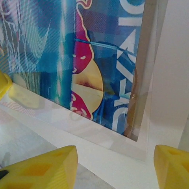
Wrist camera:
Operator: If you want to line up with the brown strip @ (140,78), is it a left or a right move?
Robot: right
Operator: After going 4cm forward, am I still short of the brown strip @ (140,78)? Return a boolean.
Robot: False
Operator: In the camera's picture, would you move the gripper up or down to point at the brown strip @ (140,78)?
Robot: up
